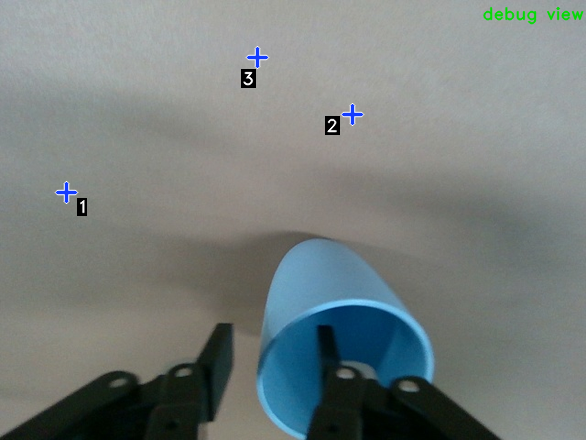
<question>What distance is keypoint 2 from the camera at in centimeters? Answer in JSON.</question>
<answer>{"result_cm": 21.7}</answer>
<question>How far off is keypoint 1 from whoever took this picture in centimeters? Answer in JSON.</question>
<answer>{"result_cm": 22.3}</answer>
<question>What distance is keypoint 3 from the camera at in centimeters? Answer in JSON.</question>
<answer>{"result_cm": 20.4}</answer>
